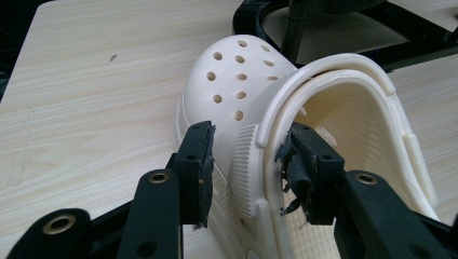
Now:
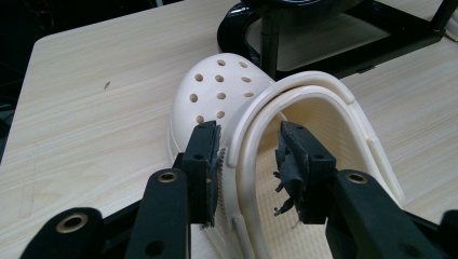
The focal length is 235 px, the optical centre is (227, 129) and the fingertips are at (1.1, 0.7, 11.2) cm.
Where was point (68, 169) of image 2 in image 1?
[65, 140]
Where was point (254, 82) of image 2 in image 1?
[277, 67]
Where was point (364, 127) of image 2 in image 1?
[401, 123]
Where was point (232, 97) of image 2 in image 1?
[254, 79]
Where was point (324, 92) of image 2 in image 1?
[365, 78]
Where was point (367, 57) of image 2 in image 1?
[386, 60]
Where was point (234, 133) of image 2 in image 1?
[266, 111]
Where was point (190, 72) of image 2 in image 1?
[208, 50]
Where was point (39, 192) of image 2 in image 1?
[31, 160]
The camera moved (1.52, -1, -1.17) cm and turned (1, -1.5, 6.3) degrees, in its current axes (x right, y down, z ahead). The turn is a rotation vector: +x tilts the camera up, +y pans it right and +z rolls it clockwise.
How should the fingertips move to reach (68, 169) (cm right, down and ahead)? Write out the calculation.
Match in image 1: (65, 140)
Lens distortion: small
Corrected for the turn = (65, 140) rotated by (-1, 1.5, -6.3) degrees = (76, 161)
Parallax in x = 76 − 68 = 8 px, too small to triangulate
Depth ≈ 21.9 cm
Right of the camera ≈ -15.0 cm
Down from the camera ≈ 3.9 cm
From the fingertips = (right, down, depth) − fingertips = (-15.0, 3.9, 21.9) − (1.1, 0.7, 11.2) = (-16.1, 3.2, 10.7) cm
Between the fingers? no
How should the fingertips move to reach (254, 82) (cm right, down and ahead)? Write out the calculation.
Match in image 1: (277, 67)
Lens distortion: small
Corrected for the turn = (277, 67) rotated by (-1, 1.5, -6.3) degrees = (276, 66)
Parallax in x = 276 − 254 = 22 px
Pixels from centre = 276 − 227 = 49 px
Depth = (focal length × move right − pixels from centre × move ahead) / parallax = (235 × 1.52 − 49 × (-1.17)) / 22 = (357.2 − (-57.33)) / 22 = 414.53 / 22 = 18.8 cm
Right of the camera = (x − centre x) × depth / focal length = (254 − 227) × 18.8 / 235 = 2.2 cm
Down from the camera = (y − centre y) × depth / focal length = (82 − 129) × 18.8 / 235 = -3.8 cm
From the fingertips = (right, down, depth) − fingertips = (2.2, -3.8, 18.8) − (1.1, 0.7, 11.2) = (1.1, -4.5, 7.6) cm
Between the fingers? no
